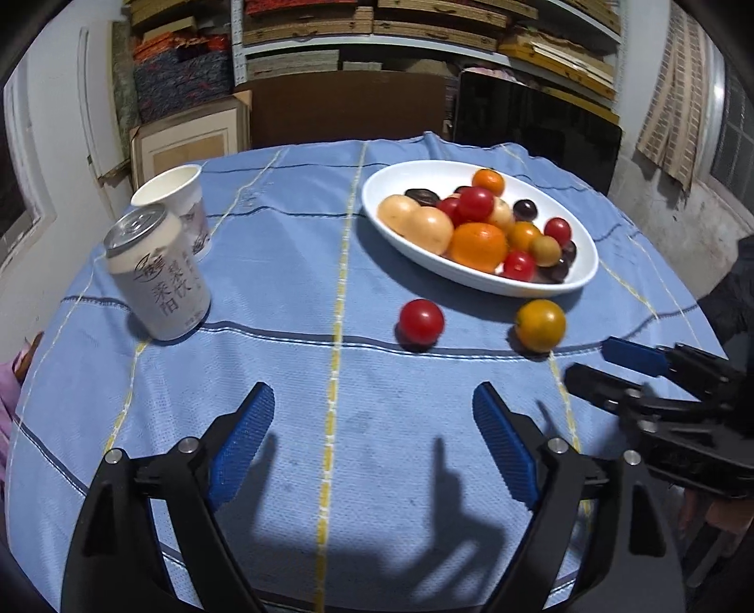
In a coordinate system for this image where y increases upward, would the red tomato at (x=421, y=321) get a higher y value than the paper cup? No
Using column numbers that increase to the right, is the column of the dark screen the smaller number compared with the red tomato at (x=421, y=321)? No
Would a right-to-left scan of this photo reach the paper cup before the red tomato at (x=421, y=321)? No
